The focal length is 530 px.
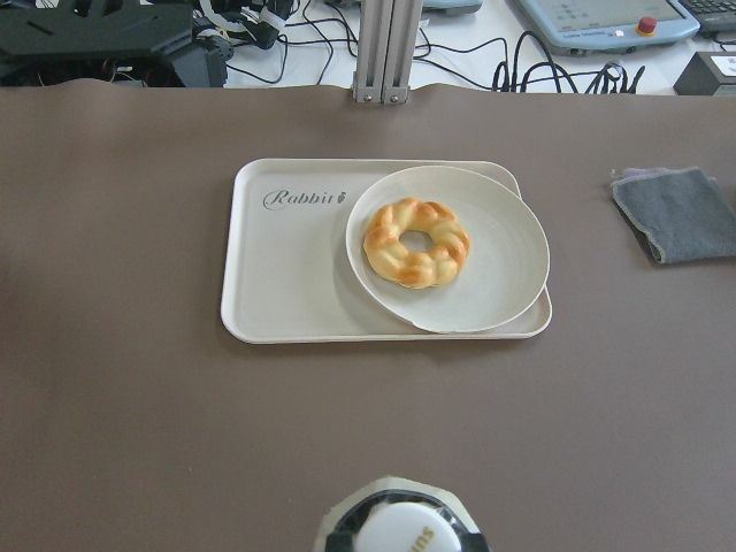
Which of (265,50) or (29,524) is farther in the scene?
(265,50)

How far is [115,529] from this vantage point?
0.387 m

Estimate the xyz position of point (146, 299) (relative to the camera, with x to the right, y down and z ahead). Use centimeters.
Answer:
(-20.3, 1.9, 49.0)

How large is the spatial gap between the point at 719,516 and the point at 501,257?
282mm

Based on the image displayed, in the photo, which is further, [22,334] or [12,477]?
[22,334]

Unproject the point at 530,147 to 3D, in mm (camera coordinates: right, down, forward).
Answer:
(193, -157, 639)

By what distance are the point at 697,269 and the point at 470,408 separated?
0.989ft

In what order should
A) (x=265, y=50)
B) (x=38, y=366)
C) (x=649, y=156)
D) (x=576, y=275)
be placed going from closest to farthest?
1. (x=38, y=366)
2. (x=576, y=275)
3. (x=649, y=156)
4. (x=265, y=50)

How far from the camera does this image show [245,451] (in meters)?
0.424

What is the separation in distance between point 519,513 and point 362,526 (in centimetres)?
30.4

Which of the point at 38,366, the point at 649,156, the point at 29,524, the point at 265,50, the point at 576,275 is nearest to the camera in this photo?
the point at 29,524

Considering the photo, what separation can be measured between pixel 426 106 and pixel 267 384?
1.317 ft

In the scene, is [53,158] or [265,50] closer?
[53,158]

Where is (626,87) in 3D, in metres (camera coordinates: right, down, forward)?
(0.385, -0.286, 0.798)

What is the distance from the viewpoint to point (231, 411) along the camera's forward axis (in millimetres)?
440

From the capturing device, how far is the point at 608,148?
64.8 centimetres

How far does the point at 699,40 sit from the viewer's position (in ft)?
3.223

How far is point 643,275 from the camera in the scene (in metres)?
0.548

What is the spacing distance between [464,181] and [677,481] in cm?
33.8

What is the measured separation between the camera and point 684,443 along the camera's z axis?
1.494 ft

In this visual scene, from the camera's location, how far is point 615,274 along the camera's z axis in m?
0.547

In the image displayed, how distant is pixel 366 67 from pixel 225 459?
44.7cm

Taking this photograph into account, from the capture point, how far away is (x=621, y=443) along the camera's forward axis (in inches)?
17.76
